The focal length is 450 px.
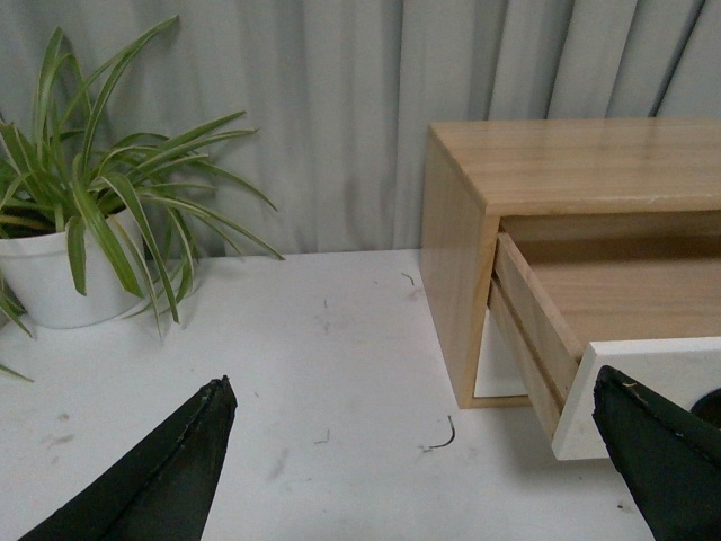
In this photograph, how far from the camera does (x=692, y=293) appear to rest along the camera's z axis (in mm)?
368

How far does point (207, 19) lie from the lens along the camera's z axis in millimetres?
506

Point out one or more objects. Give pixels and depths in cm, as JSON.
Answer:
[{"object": "white pot", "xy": [56, 272], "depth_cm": 47.7}]

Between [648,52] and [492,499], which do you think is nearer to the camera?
[492,499]

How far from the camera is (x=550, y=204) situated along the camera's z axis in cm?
31.0

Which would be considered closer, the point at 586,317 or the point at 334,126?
the point at 586,317

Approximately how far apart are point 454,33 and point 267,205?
322mm

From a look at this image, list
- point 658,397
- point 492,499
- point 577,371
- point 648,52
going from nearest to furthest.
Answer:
point 658,397
point 577,371
point 492,499
point 648,52

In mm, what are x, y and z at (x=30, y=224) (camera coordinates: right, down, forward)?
(-364, -57, 491)

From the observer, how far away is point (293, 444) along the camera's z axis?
15.28 inches

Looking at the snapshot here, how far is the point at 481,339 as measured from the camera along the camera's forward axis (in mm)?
370

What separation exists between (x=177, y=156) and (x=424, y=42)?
327 mm

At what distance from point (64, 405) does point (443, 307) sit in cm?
38.6

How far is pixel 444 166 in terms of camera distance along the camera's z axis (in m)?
0.44

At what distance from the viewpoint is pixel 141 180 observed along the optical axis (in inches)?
21.73

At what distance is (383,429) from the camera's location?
39.9 centimetres

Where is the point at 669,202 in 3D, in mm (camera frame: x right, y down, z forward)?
(215, -52, 310)

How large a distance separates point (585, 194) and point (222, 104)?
0.43 m
